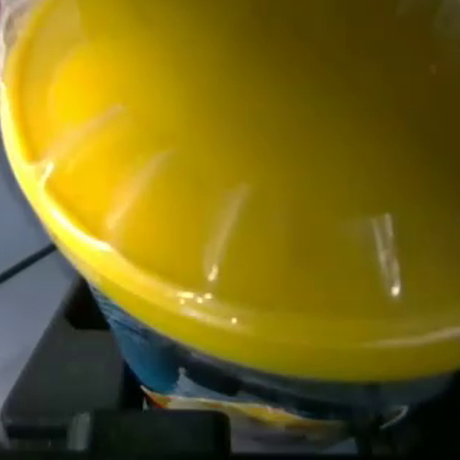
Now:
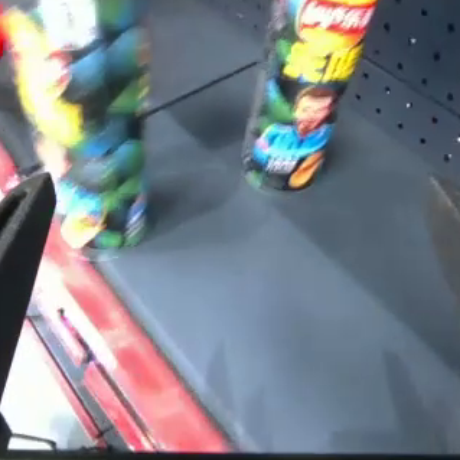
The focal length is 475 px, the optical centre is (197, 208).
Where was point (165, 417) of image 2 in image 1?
out of view
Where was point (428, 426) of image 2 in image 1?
out of view
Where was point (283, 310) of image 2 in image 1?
out of view
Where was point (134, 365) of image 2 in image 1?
out of view
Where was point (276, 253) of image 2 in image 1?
out of view
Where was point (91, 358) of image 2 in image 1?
out of view
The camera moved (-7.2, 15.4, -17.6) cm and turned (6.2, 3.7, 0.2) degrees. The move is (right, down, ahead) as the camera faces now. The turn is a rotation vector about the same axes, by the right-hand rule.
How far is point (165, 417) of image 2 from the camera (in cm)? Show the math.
In image 1: out of view, so can't triangulate
Depth ≈ 28.0 cm
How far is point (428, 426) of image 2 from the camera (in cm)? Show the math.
In image 1: out of view, so can't triangulate
Depth ≈ 28.4 cm
